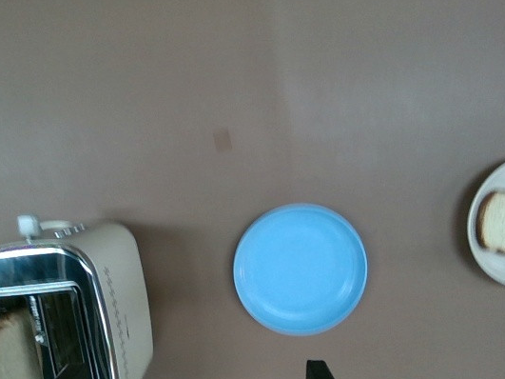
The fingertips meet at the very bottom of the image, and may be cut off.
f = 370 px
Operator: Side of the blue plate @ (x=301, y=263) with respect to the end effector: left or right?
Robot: Hmm, right.
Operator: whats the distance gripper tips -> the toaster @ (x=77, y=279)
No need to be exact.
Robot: 11 in from the fingertips.
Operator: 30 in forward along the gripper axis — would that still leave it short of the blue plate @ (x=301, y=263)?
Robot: No.
